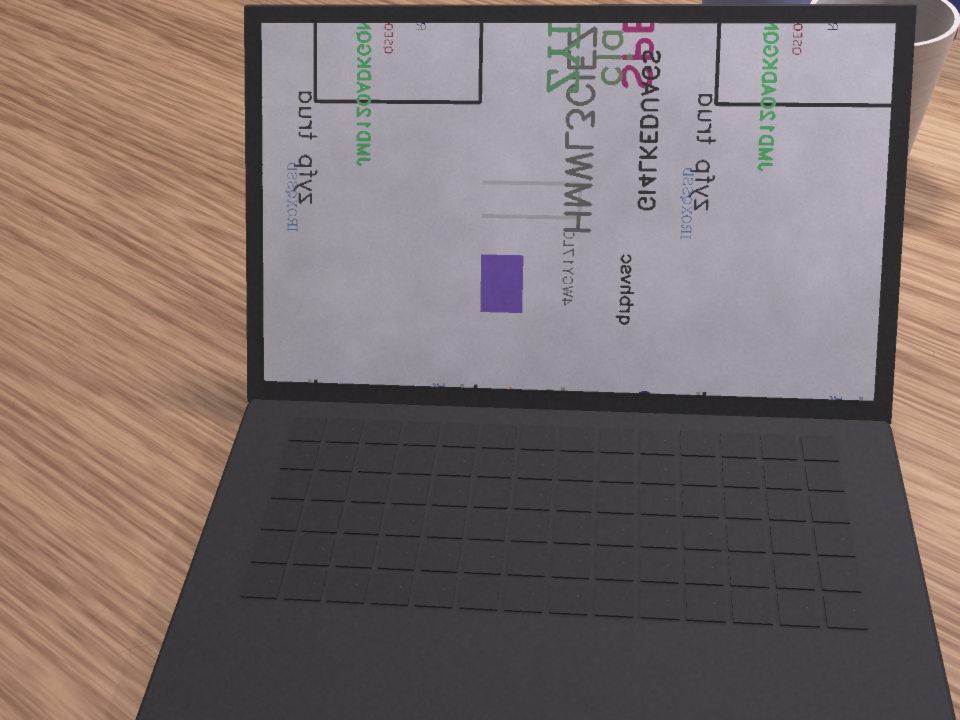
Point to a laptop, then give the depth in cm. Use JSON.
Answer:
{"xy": [566, 373], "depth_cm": 59.4}

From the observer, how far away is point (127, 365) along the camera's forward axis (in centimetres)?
65.7

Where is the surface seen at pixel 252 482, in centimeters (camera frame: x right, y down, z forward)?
(-10.8, 5.8, 57.0)

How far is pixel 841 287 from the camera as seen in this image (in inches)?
22.63

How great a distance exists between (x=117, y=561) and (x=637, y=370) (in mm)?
262

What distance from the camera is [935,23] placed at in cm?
73.0

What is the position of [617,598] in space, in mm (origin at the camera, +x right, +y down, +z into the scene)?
(58, 101, 508)

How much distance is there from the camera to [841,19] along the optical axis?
0.56 m

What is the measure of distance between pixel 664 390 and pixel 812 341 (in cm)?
7.4

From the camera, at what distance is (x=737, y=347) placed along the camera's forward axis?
584 mm

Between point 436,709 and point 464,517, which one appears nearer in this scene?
point 436,709

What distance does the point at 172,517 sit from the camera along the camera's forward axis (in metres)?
0.57

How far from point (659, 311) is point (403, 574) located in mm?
179

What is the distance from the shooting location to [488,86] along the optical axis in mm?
581

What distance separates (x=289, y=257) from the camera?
23.71 inches

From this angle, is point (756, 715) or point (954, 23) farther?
point (954, 23)

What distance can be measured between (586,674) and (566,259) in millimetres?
204
